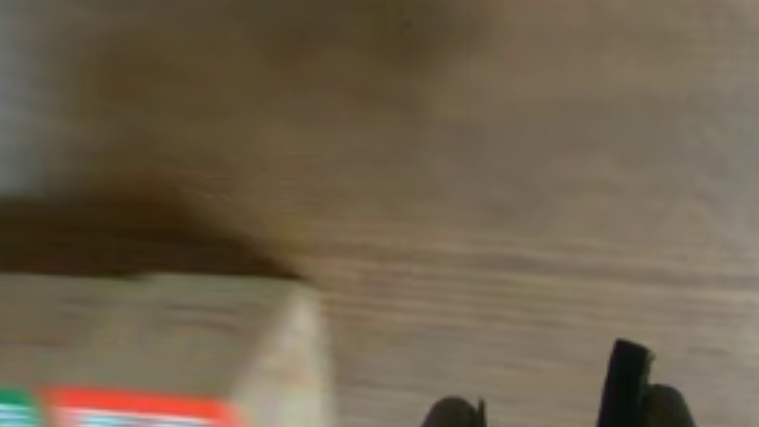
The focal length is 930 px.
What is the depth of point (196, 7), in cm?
14.0
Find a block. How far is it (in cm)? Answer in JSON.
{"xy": [196, 408], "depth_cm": 13.1}
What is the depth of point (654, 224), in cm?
14.0
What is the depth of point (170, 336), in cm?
14.4
